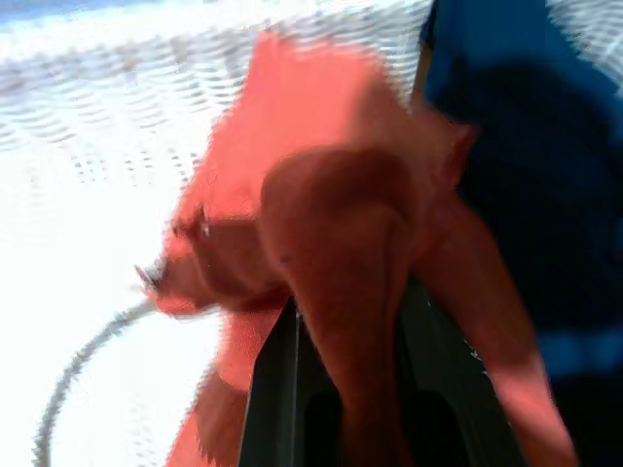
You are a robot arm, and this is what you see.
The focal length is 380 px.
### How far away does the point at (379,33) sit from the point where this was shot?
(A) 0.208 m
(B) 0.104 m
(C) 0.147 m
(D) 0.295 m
(C) 0.147 m

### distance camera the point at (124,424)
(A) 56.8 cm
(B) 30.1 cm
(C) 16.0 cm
(C) 16.0 cm

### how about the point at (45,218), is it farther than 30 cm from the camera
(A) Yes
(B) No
(B) No

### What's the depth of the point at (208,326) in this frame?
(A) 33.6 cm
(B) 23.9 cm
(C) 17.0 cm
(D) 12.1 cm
(C) 17.0 cm

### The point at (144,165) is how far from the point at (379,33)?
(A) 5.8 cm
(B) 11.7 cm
(B) 11.7 cm

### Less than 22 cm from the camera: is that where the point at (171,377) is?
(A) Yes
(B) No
(A) Yes

